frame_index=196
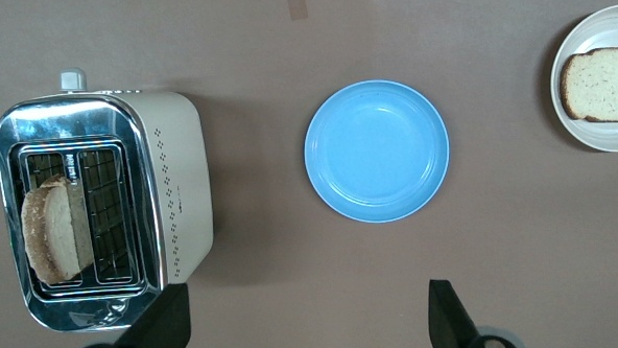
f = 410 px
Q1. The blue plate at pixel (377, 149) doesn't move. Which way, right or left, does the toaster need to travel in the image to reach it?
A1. Right

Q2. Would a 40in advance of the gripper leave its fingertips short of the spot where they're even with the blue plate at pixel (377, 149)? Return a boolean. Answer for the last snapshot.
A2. False

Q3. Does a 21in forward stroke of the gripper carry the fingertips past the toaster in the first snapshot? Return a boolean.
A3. True

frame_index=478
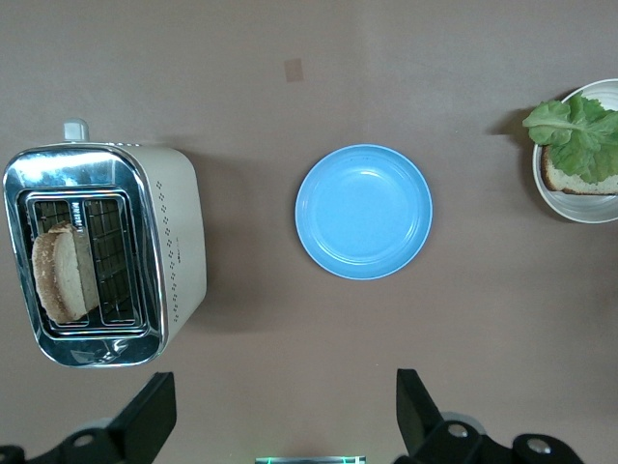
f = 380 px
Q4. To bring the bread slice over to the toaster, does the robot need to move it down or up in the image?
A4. Up

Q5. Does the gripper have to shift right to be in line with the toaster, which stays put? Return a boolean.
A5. False

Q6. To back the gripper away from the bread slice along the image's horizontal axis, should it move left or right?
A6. Right

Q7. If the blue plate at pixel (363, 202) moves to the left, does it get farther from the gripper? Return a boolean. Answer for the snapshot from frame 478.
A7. False

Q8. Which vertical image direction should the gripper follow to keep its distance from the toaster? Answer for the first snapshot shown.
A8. Down

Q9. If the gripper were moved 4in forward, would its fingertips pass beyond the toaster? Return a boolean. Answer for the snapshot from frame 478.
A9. False

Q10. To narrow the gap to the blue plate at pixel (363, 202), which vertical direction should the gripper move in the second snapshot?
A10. Up

